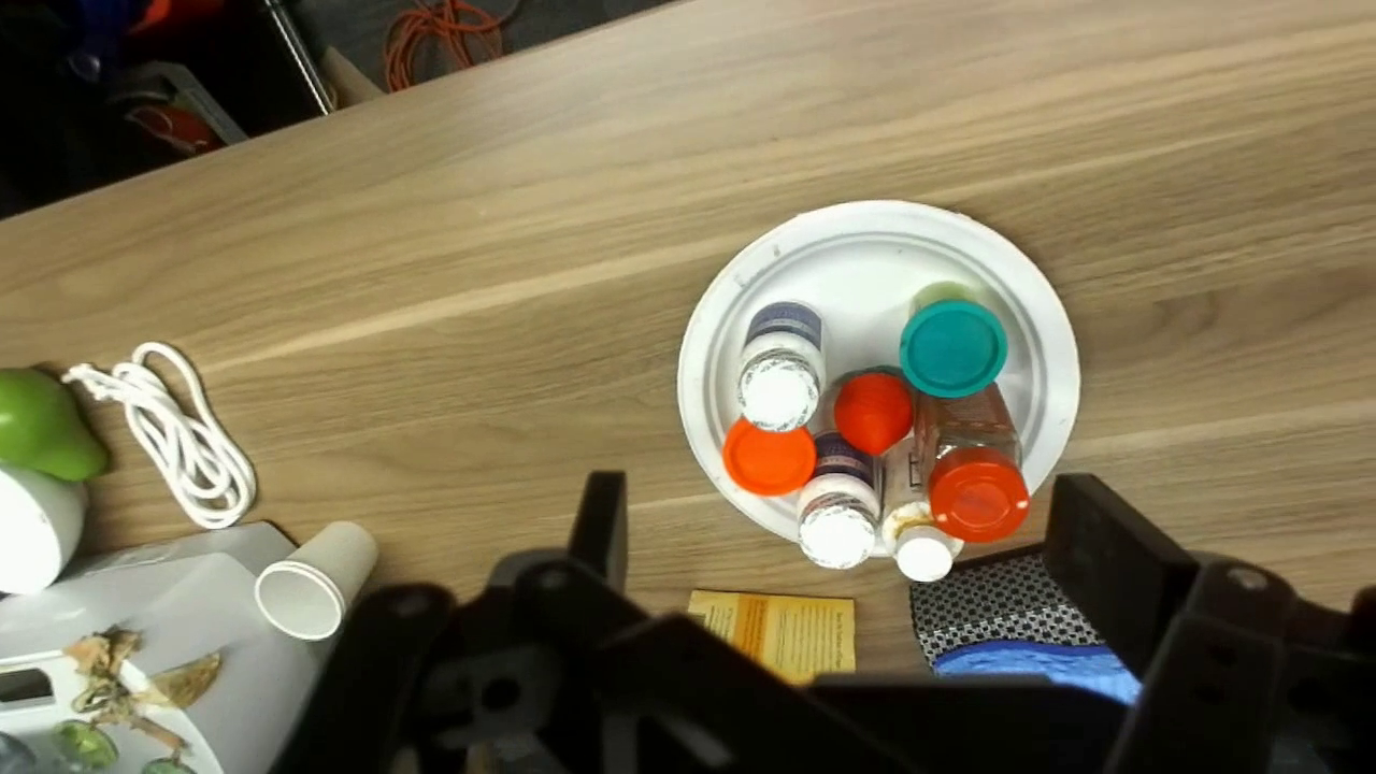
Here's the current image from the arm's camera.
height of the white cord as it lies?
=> I'd say 18 mm.
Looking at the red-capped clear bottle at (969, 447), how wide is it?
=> That'd be about 44 mm.
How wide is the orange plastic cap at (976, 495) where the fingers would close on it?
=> Approximately 43 mm.
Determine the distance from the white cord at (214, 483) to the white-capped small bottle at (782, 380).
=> Around 440 mm, point to point.
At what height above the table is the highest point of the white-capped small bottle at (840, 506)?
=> It reaches 87 mm.
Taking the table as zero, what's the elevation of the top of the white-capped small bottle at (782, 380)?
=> Its top is 87 mm up.
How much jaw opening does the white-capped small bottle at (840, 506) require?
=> Somewhere near 42 mm.
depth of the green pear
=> That's 551 mm.
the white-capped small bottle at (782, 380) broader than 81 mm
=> No
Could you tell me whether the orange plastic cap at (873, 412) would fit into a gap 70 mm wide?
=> Yes
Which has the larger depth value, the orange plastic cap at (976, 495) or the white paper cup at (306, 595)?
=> The more distant is the white paper cup.
